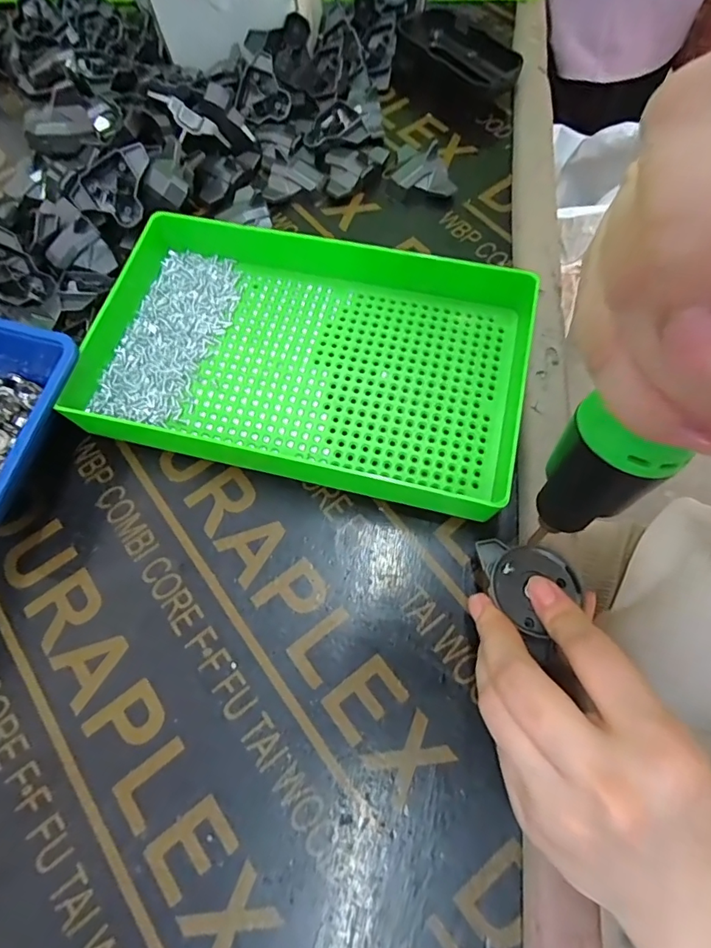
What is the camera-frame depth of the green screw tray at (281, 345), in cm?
28.1
